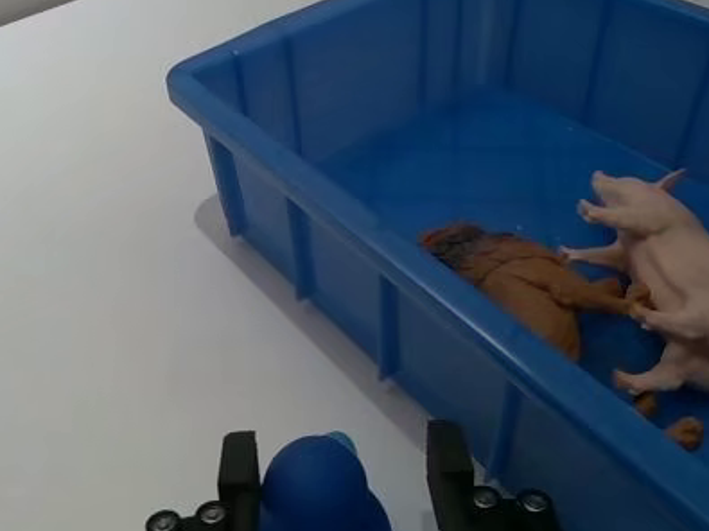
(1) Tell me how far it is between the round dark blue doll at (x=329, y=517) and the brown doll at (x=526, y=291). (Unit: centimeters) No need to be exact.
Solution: 9 cm or so.
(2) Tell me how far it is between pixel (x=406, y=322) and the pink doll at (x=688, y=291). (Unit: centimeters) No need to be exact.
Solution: 9 cm or so.
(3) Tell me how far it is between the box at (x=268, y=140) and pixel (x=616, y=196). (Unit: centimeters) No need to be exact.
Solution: 13 cm or so.
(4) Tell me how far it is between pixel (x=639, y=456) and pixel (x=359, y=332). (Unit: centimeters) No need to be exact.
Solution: 12 cm or so.
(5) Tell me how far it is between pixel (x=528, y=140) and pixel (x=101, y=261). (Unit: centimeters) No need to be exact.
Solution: 19 cm or so.
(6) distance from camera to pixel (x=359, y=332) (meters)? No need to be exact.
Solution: I'd estimate 0.24 m.
